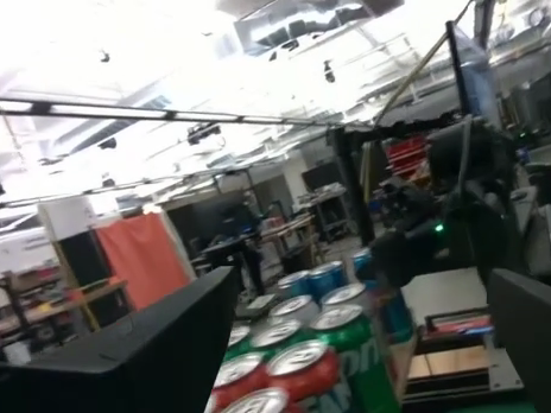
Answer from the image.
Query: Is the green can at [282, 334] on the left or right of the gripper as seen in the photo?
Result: Left.
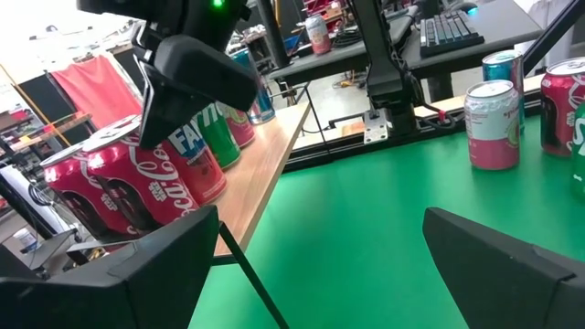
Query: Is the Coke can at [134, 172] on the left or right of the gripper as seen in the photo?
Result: Left.
